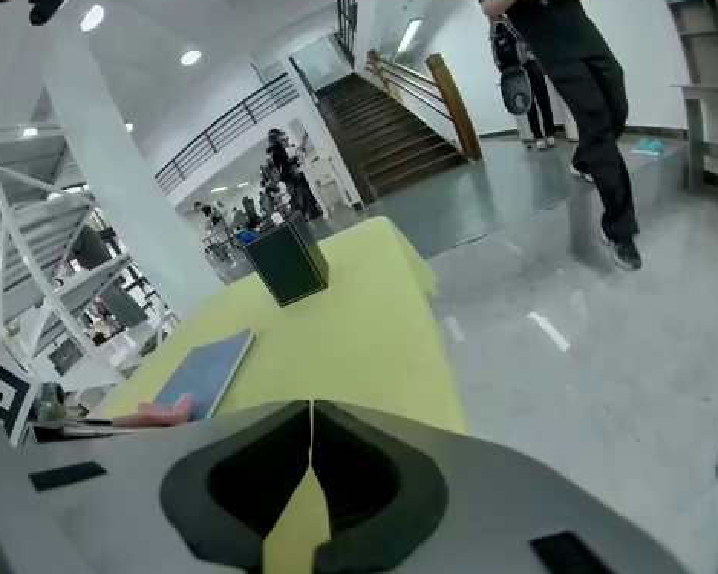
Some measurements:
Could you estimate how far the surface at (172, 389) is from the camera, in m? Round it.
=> 0.24 m
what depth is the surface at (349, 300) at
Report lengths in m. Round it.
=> 0.28 m
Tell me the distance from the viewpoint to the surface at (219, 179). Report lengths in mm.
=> 4594 mm
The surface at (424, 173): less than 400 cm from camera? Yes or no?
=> yes
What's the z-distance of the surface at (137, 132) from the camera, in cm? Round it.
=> 331 cm
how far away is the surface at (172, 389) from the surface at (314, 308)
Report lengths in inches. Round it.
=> 9 in
